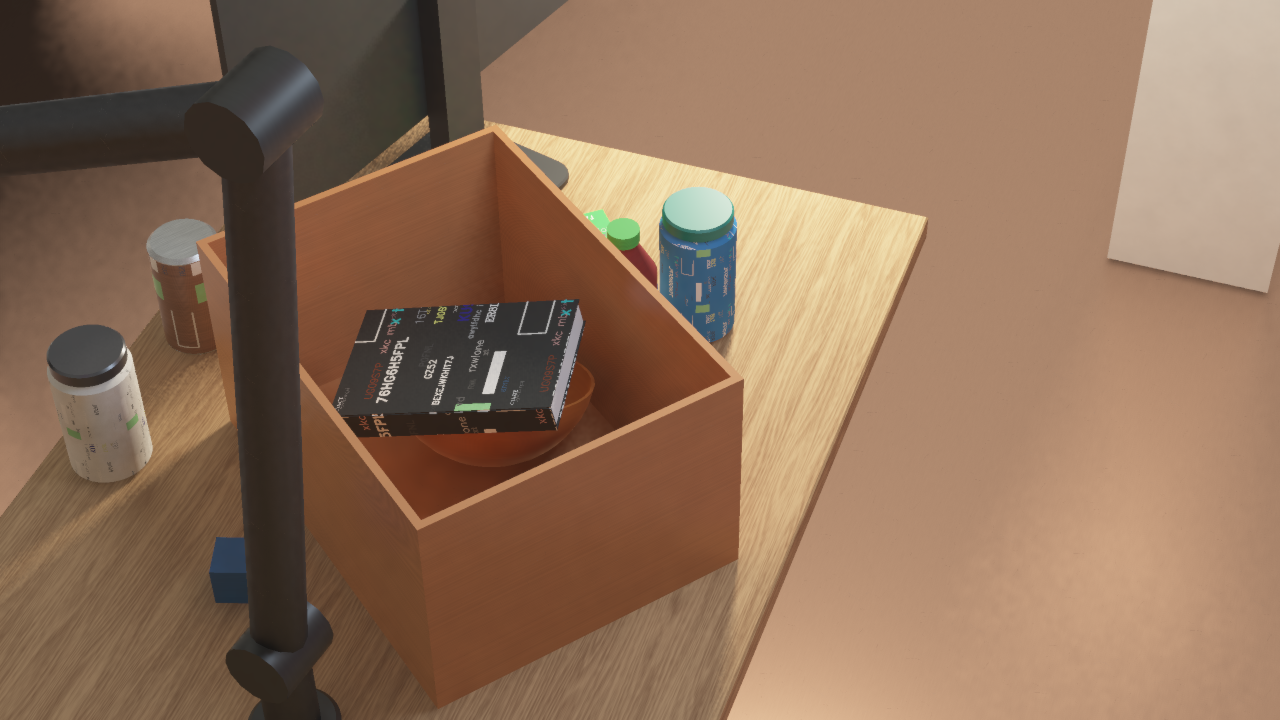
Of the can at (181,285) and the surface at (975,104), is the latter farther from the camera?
yes

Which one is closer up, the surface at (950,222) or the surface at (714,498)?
the surface at (714,498)

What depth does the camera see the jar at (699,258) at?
approx. 2.08 m

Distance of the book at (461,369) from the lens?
approx. 1.92 m

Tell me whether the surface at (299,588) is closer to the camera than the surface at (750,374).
yes

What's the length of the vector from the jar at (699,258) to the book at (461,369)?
approx. 0.28 m

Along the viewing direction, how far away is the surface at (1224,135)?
approx. 3.25 m

